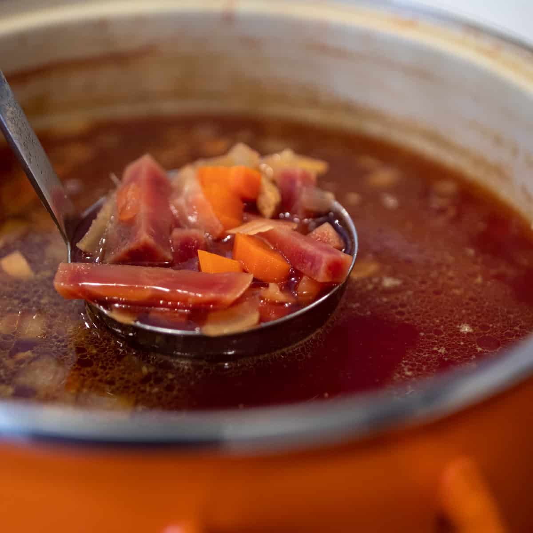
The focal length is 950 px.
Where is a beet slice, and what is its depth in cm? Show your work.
Pixel: (148, 285)
Edges: (53, 280), (244, 290)
Apparent size = √((244 − 53)² + (290 − 280)²) = 191 px
Real size ≈ 5.5 cm
Depth = focal length × real size ÷ apparent size = 950 × 5.5 ÷ 191 = 27.4 cm
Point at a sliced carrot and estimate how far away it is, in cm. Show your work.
Pixel: (234, 179)
Edges: (198, 169), (260, 186)
Apparent size = √((260 − 198)² + (186 − 169)²) = 64 px
Real size ≈ 2.1 cm
Depth = focal length × real size ÷ apparent size = 950 × 2.1 ÷ 64 = 31.2 cm
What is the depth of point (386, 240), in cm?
33.7
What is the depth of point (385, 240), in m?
0.34
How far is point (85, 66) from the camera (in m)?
0.40
